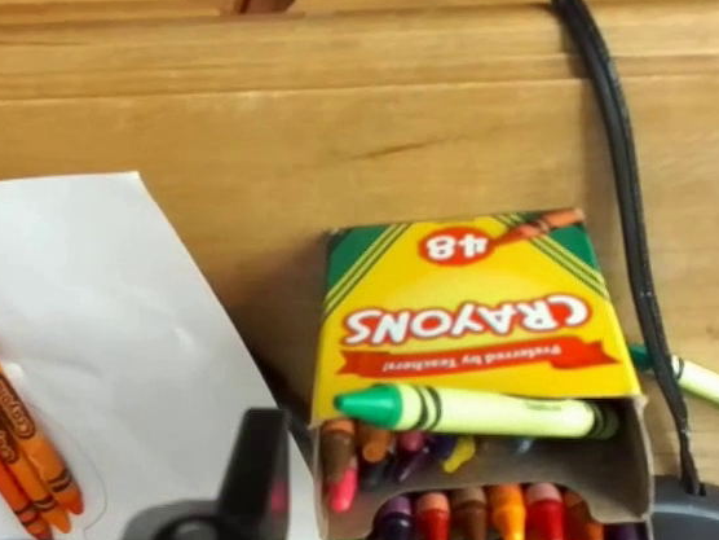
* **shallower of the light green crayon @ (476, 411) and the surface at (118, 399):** The light green crayon @ (476, 411).
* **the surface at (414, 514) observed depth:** 211 mm.
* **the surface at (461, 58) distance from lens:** 259 mm.
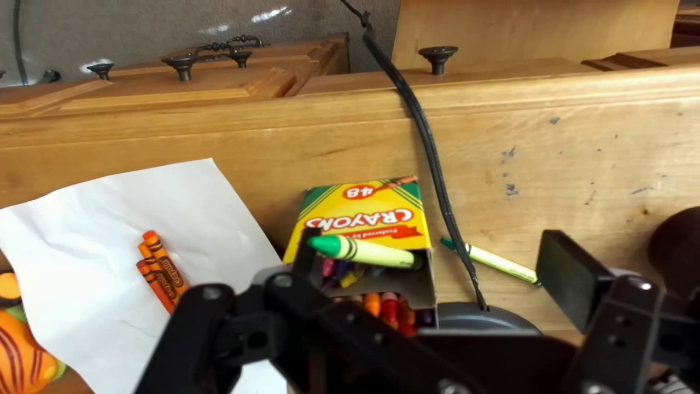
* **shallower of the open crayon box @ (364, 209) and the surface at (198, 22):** The open crayon box @ (364, 209).
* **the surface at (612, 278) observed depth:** 120 mm.
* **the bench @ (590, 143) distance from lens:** 249 mm.
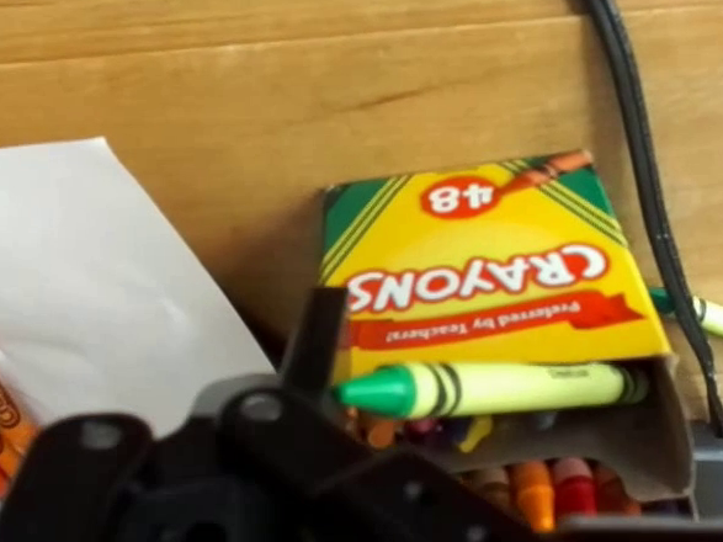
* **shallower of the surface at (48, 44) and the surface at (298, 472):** The surface at (298, 472).
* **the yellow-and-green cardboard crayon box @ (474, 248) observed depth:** 215 mm.
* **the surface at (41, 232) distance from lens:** 232 mm.
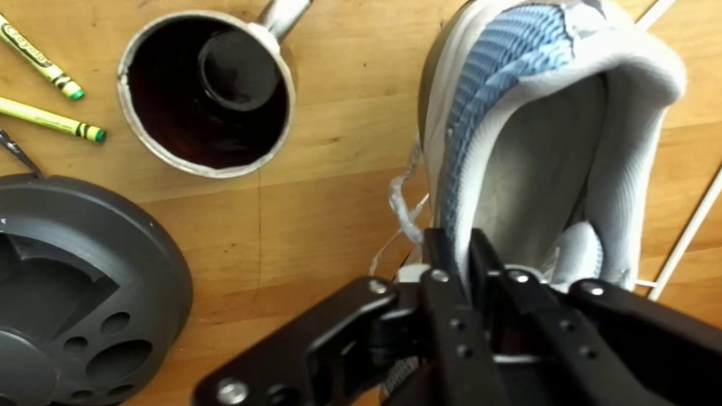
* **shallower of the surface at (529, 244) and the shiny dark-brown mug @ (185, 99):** The surface at (529, 244).
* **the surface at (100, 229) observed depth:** 279 mm.
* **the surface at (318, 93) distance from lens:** 287 mm.
